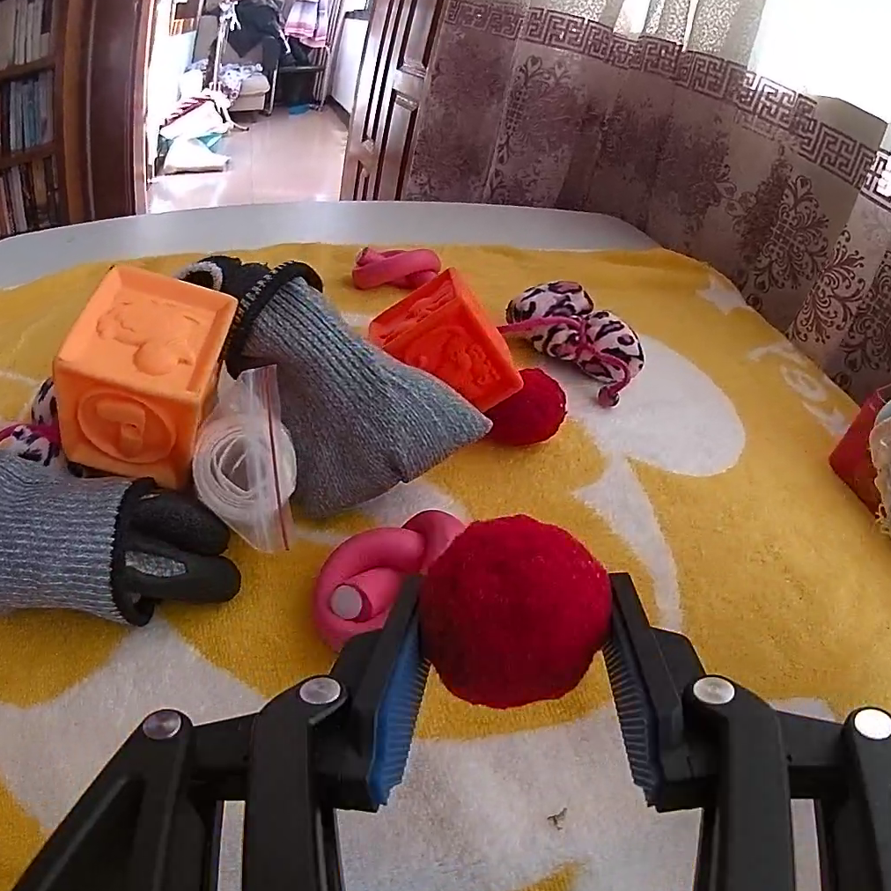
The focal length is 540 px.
Question: If someone said the orange embossed cube @ [438, 331] is farther from the camera than the red pompom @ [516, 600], would they be right or wrong?
Answer: right

Question: If someone behind the camera can't find the grey knit glove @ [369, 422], should I say check to the right or left of the red pompom?
Answer: left

Question: If a point cloud filter discards everything nearer than a cutoff distance, which of the red pompom or the grey knit glove could survive while the other is cut?
Answer: the grey knit glove

Question: If this photo were mirrored left-to-right, would the grey knit glove appear on the right or left of the red pompom?
Answer: right

